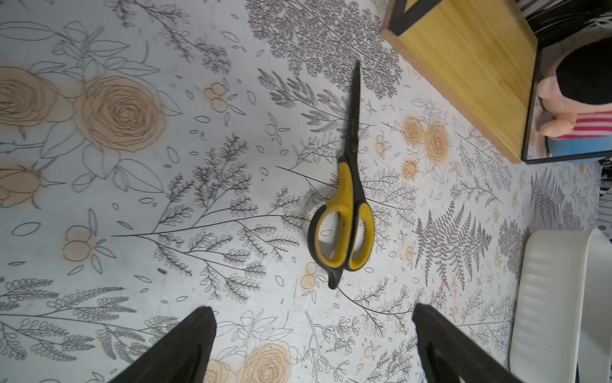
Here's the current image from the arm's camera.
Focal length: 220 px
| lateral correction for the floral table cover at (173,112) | left |
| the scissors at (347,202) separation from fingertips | 0.093 m |
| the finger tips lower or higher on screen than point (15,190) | lower |
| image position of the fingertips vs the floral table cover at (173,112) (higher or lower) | lower |
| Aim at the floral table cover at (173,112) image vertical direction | up |
